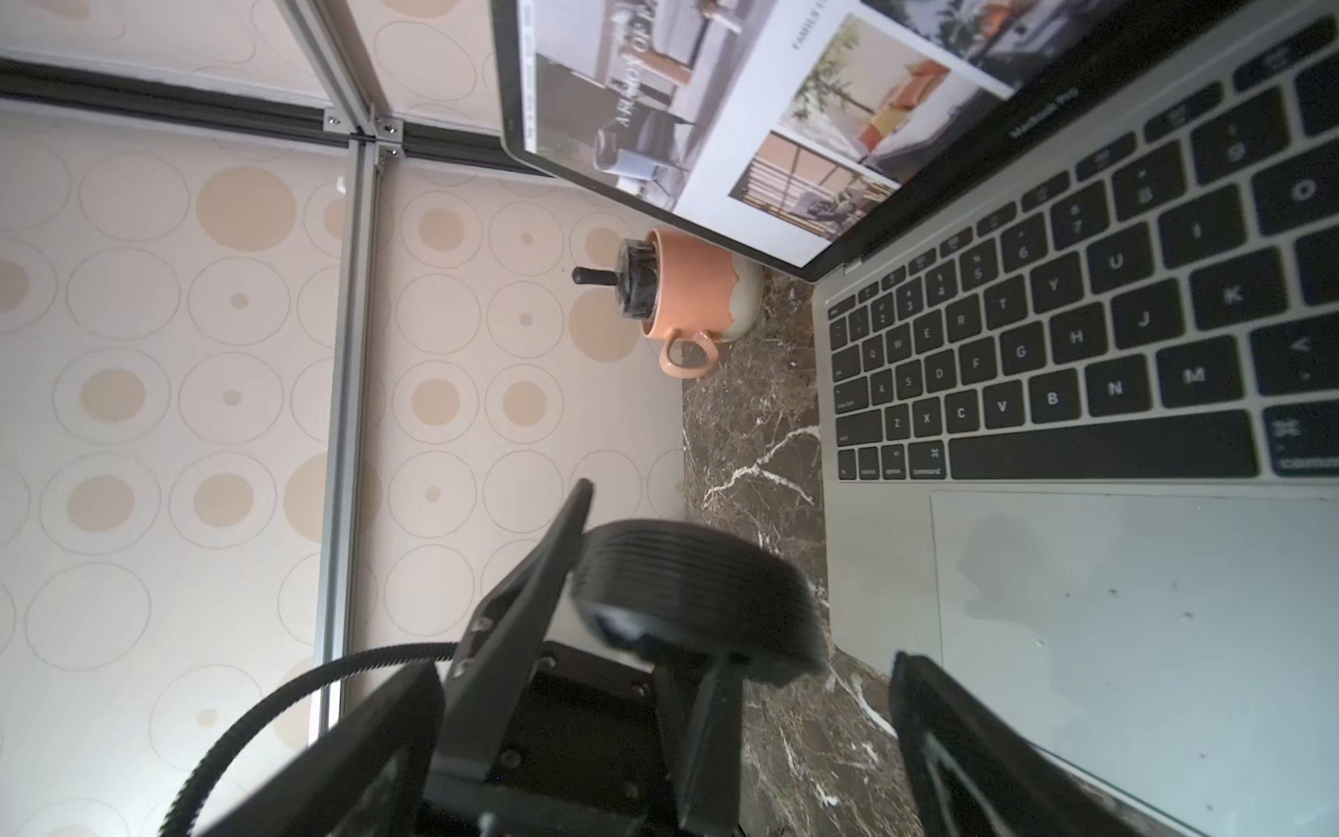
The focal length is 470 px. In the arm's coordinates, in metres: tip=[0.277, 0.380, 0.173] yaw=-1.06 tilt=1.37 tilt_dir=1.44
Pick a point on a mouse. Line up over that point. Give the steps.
Mouse: pixel (696, 602)
Where the gripper would land: (1187, 637)
Gap right in the image ≈ 0.006 m (measured in the arm's xy plane; from this camera angle, the point appears left of the landing spot)
Gap up in the image ≈ 0.016 m
Image right, in the arm's axes = (cos(yaw), sin(yaw)) = (cos(-1.06), sin(-1.06)) = (0.489, -0.872)
Image up, in the arm's axes = (-sin(yaw), cos(yaw)) = (0.872, 0.489)
Move = gap right × image right + gap up × image up = 0.006 × (0.489, -0.872) + 0.016 × (0.872, 0.489) = (0.017, 0.003) m
Target = tip + move = (0.277, 0.380) + (0.017, 0.003) = (0.294, 0.383) m
Distance to move = √(0.017² + 0.003²) = 0.017 m
Lined up before the move (within 0.02 m)? 0.017 < 0.02, so yes
